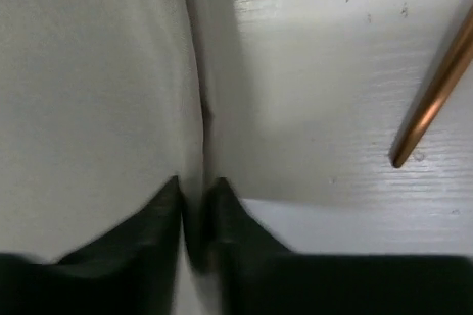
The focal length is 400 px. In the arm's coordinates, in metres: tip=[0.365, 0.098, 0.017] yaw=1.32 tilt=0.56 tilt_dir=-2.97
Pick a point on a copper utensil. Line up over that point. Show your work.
Copper utensil: at (466, 46)
Where the gripper would land: (198, 185)
Error right in the image ≈ 0.080 m
Error up in the image ≈ 0.055 m
Image right, in the arm's axes = (cos(yaw), sin(yaw)) = (cos(1.32), sin(1.32)) = (0.248, 0.969)
Image up, in the arm's axes = (-sin(yaw), cos(yaw)) = (-0.969, 0.248)
Move = error right × image right + error up × image up = 0.080 × (0.248, 0.969) + 0.055 × (-0.969, 0.248) = (-0.033, 0.091) m
Goal = tip + move = (0.365, 0.098) + (-0.033, 0.091) = (0.332, 0.189) m
Distance to move = √((-0.033)² + 0.091²) = 0.097 m
Lined up before the move (within 0.02 m)? 0.097 ≥ 0.02, so no
